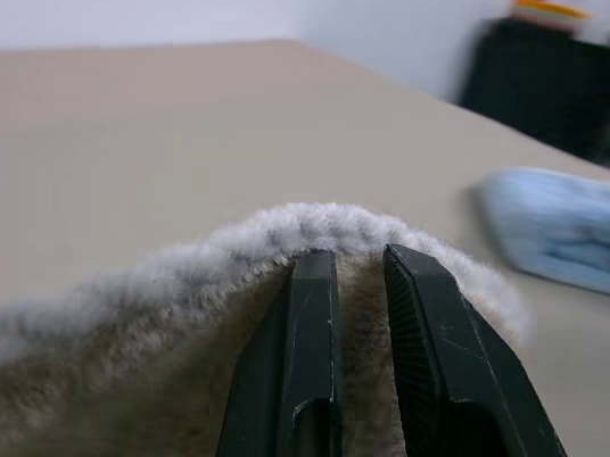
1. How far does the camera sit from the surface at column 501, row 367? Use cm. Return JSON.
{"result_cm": 6.3}
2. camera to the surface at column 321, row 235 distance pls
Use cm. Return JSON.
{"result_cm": 9.4}
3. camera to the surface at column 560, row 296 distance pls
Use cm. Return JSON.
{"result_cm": 26.3}
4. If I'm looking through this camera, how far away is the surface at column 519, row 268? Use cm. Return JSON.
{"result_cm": 27.4}
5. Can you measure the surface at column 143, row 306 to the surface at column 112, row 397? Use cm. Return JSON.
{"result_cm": 1.7}
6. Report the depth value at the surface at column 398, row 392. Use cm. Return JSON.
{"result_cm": 7.4}
